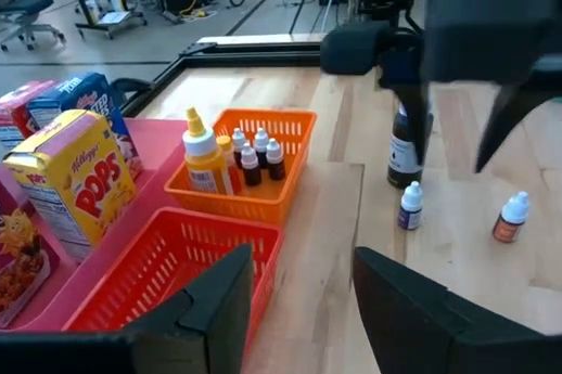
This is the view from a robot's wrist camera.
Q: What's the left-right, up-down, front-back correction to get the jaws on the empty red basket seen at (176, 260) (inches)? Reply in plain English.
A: 3.8 in to the left, 4.0 in down and 7.0 in forward.
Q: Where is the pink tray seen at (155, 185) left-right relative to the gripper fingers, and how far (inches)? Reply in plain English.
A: 4.5 in to the left, roughly.
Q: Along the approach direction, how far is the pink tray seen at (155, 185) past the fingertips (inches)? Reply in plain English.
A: Something like 7.9 in.
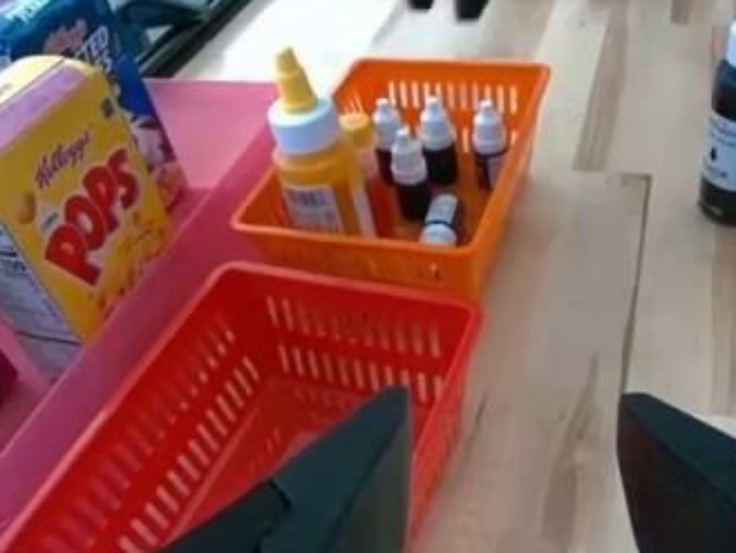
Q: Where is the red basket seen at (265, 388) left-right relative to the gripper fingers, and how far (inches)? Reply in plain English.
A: 3.5 in to the left, roughly.
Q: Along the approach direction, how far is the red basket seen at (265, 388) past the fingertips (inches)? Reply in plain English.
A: Something like 7.2 in.
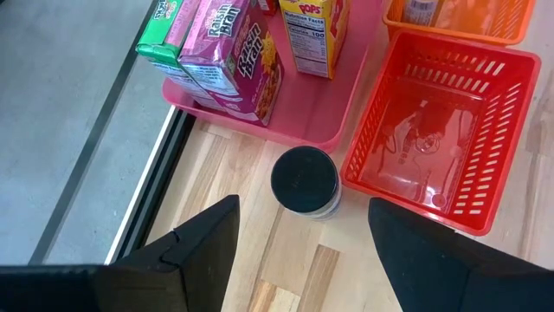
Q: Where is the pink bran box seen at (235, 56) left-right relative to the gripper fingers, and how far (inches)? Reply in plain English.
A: 1.7 in to the left, roughly.
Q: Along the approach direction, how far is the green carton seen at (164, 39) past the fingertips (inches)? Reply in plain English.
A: Something like 5.5 in.
